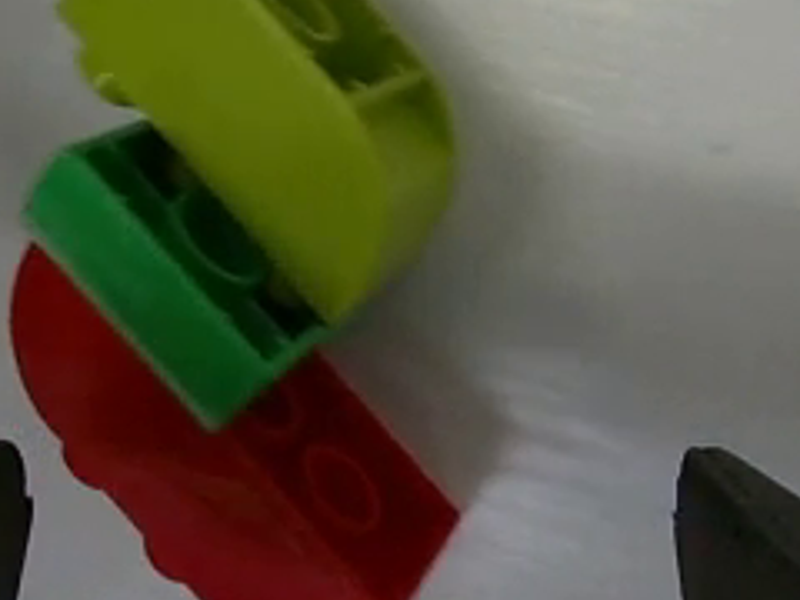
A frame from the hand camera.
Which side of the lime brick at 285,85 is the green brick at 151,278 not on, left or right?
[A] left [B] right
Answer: B
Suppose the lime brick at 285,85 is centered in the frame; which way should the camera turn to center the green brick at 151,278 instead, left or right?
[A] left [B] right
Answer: A
